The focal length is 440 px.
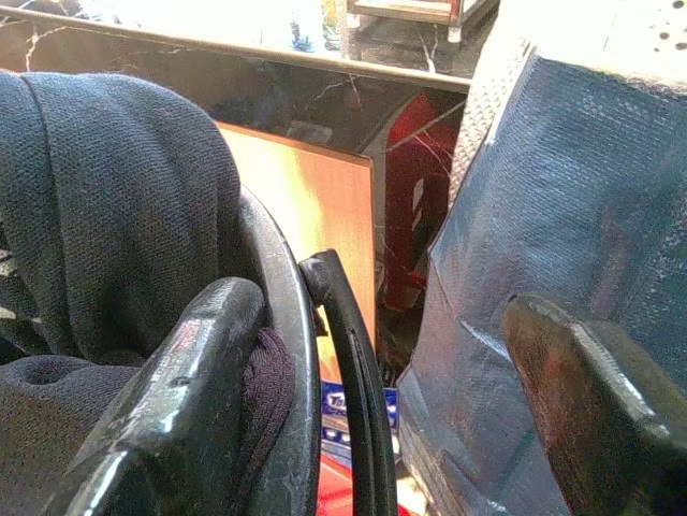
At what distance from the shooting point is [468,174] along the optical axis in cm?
36.0

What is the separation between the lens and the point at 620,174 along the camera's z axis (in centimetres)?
23.2

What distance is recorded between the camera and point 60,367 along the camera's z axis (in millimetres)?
103

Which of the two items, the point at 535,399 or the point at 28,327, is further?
the point at 28,327

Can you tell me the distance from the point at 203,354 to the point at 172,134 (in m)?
0.087

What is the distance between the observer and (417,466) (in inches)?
27.05

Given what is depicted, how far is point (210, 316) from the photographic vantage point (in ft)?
0.242

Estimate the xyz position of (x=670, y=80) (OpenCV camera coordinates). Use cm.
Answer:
(14.1, -7.8, 19.3)

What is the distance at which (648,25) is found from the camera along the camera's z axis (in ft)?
0.611

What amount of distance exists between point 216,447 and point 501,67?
27.5cm

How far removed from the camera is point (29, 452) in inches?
3.56

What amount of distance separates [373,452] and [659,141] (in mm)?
211

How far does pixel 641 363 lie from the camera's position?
6.6 centimetres

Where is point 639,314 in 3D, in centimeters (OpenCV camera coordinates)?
(17.2, 3.5, 26.1)

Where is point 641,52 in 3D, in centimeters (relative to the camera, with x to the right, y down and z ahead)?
(12.8, -9.1, 19.4)

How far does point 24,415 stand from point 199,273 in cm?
5.3

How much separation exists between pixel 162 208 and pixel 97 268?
0.076 ft

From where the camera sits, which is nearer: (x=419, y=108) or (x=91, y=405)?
(x=91, y=405)

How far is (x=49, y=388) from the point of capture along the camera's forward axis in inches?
3.79

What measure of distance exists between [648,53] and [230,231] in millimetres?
196

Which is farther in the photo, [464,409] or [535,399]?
[464,409]

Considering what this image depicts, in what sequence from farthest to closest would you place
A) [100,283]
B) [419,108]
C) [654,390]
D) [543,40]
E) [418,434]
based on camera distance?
[418,434]
[419,108]
[543,40]
[100,283]
[654,390]

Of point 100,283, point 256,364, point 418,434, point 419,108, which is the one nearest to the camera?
point 256,364
